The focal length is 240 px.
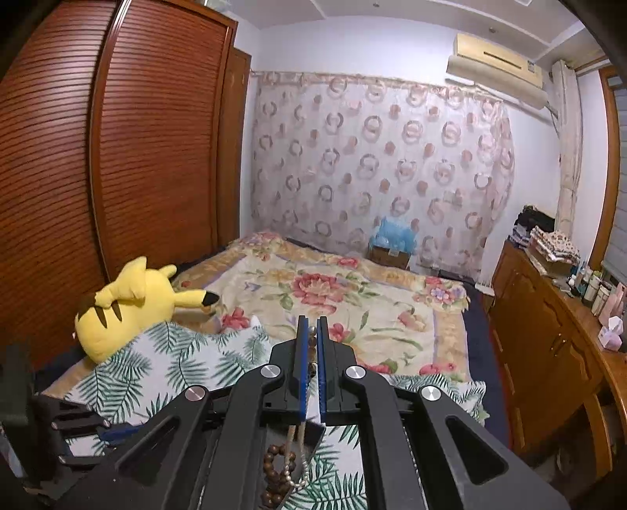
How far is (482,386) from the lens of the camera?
574 millimetres

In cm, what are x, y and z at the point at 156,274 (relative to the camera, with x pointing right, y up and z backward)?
(-52.2, -3.2, -69.1)

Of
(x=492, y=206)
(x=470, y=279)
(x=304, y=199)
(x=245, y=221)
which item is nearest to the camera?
(x=492, y=206)

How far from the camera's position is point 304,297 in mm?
1070

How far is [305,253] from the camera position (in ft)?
4.699

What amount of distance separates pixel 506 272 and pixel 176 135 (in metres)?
2.348

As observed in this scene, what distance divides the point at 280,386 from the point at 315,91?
2.190 meters

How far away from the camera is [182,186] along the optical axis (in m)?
1.020

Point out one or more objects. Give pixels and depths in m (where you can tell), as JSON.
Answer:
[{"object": "necklace", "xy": [292, 462]}, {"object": "brown beads", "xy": [274, 471], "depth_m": 0.212}]

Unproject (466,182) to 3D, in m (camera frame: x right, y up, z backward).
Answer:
(1.203, 0.642, -1.520)

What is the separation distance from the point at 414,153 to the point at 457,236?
0.743 m

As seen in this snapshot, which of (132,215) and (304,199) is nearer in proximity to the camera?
(132,215)

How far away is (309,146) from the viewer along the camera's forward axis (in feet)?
6.175

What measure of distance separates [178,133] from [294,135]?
121.8cm

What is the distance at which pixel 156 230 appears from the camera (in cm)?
93.8

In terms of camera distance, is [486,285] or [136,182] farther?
[486,285]

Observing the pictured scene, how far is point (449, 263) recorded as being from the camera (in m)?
1.791

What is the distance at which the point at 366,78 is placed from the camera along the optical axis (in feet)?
4.883
